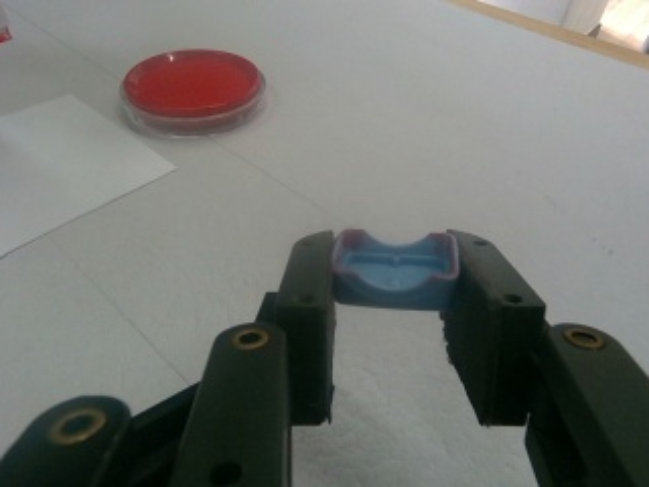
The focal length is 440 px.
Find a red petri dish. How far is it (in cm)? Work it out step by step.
Location: (191, 90)
Endpoints: (122, 92), (262, 92)
Apparent span = 262 − 122 = 140 px
Physical span ≈ 7.5 cm
Depth = focal length × physical span ÷ apparent span = 440 × 7.5 ÷ 140 = 23.6 cm
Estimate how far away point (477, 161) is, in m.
0.240
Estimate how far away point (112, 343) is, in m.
0.151
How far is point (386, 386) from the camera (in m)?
0.147
